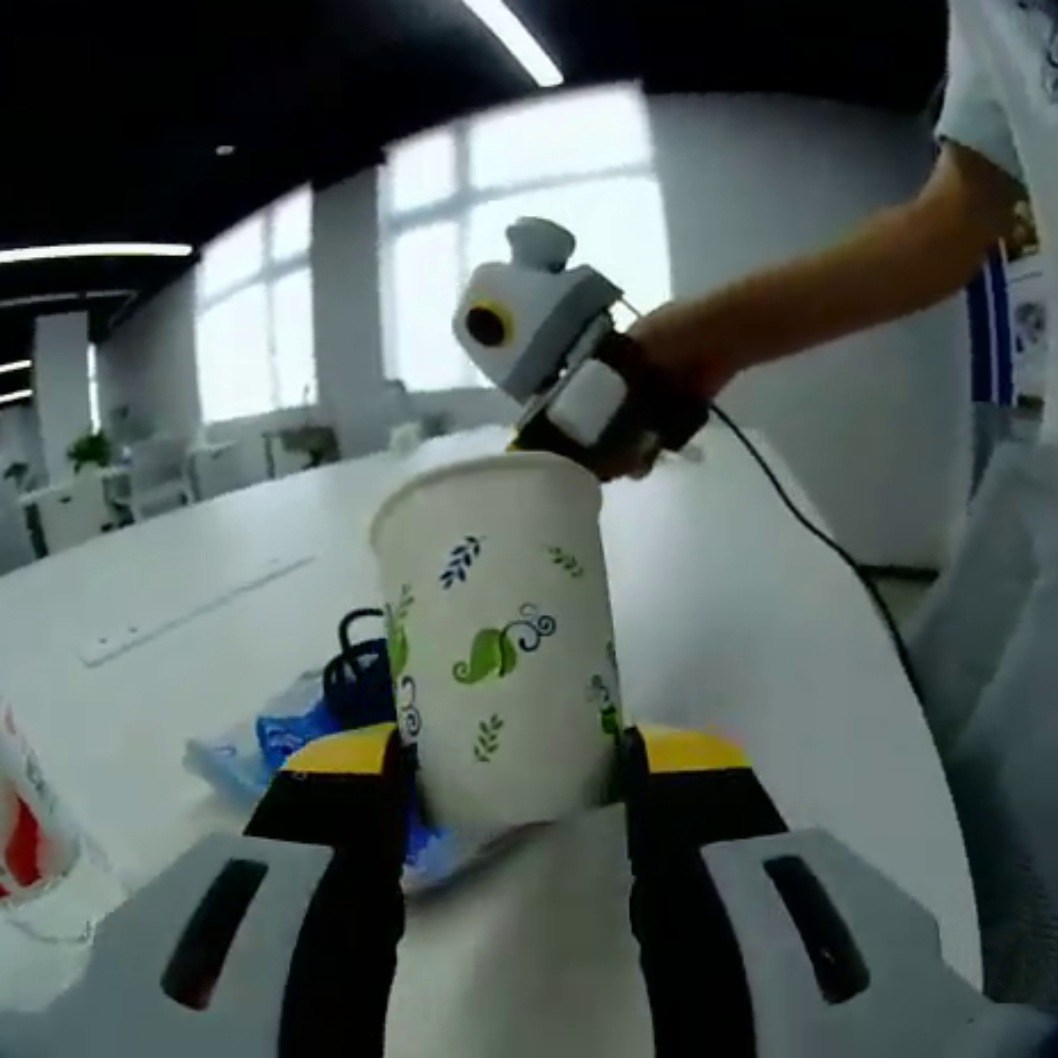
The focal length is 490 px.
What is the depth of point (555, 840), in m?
0.17
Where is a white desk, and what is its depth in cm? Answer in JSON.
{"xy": [760, 625], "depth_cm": 31.0}
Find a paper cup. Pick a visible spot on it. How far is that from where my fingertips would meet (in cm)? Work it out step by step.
Where the fingertips would meet: pixel (487, 711), depth ≈ 12.4 cm
Paper cup: pixel (493, 637), depth ≈ 9.8 cm
Forward = object depth − fingertip depth = 9.8 − 12.4 = -2.6 cm
Right of the fingertips ≈ 0.2 cm
Down from the fingertips ≈ -2.7 cm
Straight-line distance = √(forward² + right² + down²) = √((-2.6)² + 0.2² + (-2.7)²) = 3.8 cm
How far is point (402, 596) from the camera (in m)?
0.11
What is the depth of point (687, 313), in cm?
22.4
